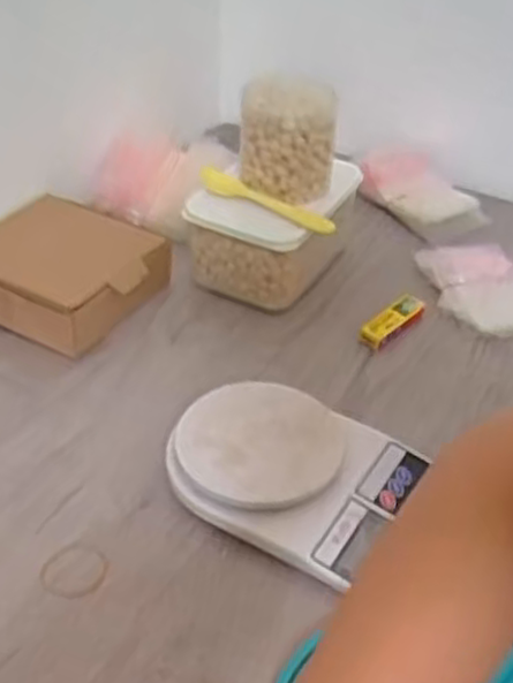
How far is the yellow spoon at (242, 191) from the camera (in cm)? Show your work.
Edges: (200, 175), (335, 230)
Physical span across the view ≈ 14.4 cm
Span in pixels = √((335 − 200)² + (230 − 175)²) = 146 px
Focal length ≈ 840 px
Distance from the camera = focal length × physical span / span in pixels = 840 × 14.4 / 146 = 82.8 cm
